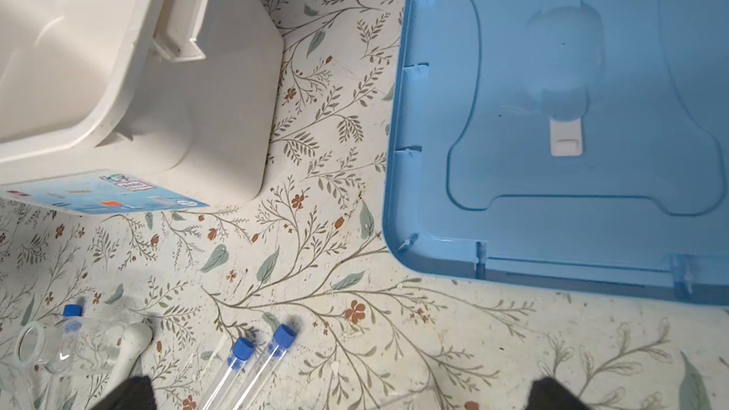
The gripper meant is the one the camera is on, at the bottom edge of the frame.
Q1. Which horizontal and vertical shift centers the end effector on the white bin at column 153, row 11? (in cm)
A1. left: 11.0 cm and up: 6.8 cm

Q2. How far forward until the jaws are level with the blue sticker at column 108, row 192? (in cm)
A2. 23.6 cm

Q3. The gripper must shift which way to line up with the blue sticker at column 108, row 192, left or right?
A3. left

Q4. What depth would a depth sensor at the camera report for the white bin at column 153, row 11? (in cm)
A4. 23.2 cm

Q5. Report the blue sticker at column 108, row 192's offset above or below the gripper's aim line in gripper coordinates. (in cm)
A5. down: 7.3 cm

